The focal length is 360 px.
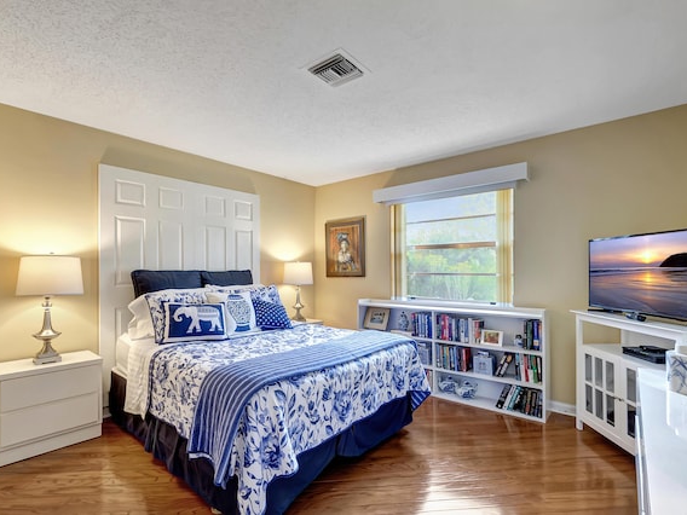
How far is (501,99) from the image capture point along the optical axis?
2.52 m

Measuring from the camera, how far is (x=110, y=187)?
2996 millimetres

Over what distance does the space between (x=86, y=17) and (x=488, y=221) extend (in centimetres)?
335

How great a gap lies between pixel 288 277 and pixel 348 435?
7.58 ft

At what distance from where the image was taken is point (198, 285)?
3334mm

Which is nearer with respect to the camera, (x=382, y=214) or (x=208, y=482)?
(x=208, y=482)

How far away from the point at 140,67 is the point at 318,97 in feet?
3.52

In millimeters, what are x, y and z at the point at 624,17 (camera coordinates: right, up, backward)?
(1294, 1107, -1710)

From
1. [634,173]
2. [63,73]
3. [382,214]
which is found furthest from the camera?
[382,214]

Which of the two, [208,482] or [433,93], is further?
[433,93]

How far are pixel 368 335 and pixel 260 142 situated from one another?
1.96 meters

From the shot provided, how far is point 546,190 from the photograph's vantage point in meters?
3.21

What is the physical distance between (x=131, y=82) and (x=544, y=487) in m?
3.43

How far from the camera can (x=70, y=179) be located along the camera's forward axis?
110 inches

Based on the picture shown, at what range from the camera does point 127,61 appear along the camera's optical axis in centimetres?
198

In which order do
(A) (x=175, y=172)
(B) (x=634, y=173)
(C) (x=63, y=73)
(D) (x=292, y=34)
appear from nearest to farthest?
(D) (x=292, y=34)
(C) (x=63, y=73)
(B) (x=634, y=173)
(A) (x=175, y=172)

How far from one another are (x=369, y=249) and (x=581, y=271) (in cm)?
214

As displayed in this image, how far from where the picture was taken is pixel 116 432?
270 centimetres

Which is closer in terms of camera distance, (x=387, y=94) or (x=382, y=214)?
(x=387, y=94)

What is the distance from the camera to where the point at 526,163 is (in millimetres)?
3244

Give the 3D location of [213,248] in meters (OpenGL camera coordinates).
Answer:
(-1.36, 0.09, -3.72)

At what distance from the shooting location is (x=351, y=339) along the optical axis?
2704mm

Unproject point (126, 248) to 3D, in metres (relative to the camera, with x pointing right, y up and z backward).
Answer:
(-1.89, 0.08, -3.08)
